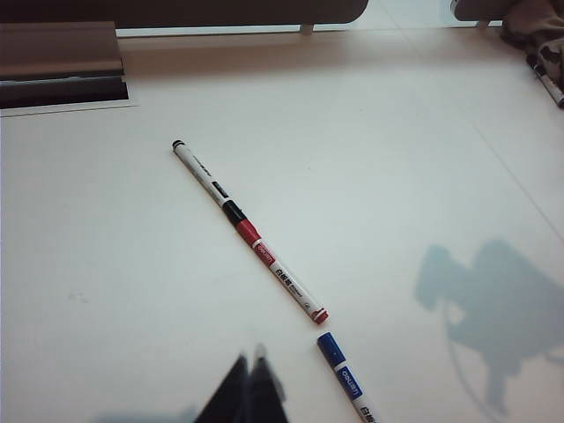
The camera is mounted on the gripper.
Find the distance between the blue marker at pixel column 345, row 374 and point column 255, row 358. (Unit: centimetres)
8.8 cm
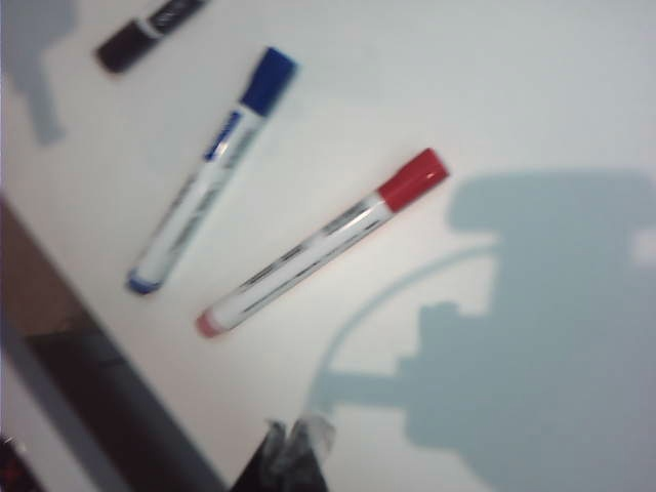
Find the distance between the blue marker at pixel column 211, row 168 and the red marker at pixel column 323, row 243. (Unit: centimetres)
7.1 cm
